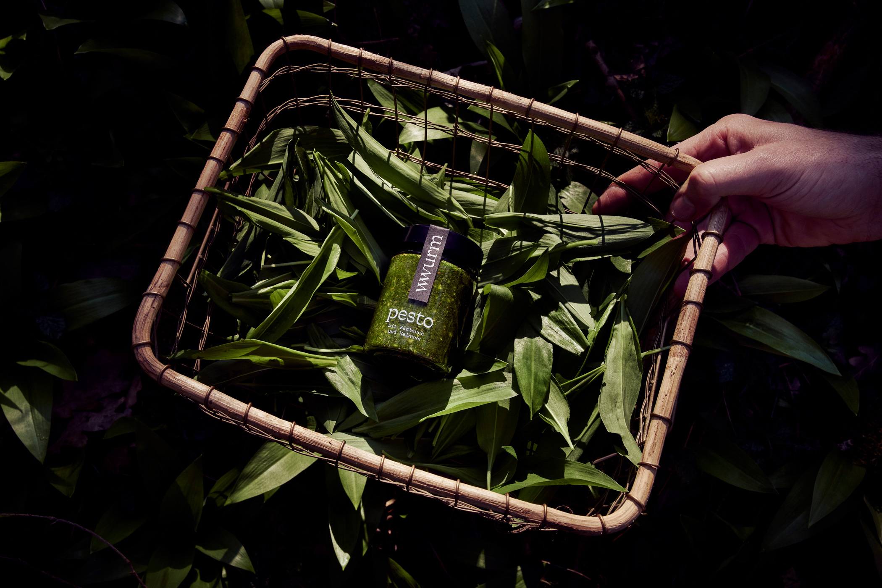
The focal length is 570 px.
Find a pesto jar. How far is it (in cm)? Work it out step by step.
Pixel: (424, 302)
Edge pixels: (401, 373), (447, 230)
Span in pixels = √((447 - 401)² + (373 - 230)²) = 150 px
True span ≈ 10.3 cm
Depth = focal length × true span / span in pixels = 570 × 10.3 / 150 = 39.1 cm
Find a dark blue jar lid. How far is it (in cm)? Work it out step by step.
Pixel: (452, 248)
Edge pixels: (404, 234), (483, 258)
Span in pixels = √((483 - 404)² + (258 - 234)²) = 83 px
True span ≈ 5.9 cm
Depth = focal length × true span / span in pixels = 570 × 5.9 / 83 = 40.5 cm
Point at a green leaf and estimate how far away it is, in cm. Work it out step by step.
Pixel: (578, 228)
Edge pixels: (485, 219), (651, 235)
Span in pixels = √((651 - 485)² + (235 - 219)²) = 167 px
True span ≈ 13.2 cm
Depth = focal length × true span / span in pixels = 570 × 13.2 / 167 = 45.1 cm
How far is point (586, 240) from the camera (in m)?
0.45
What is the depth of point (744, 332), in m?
0.50
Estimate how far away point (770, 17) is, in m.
0.57
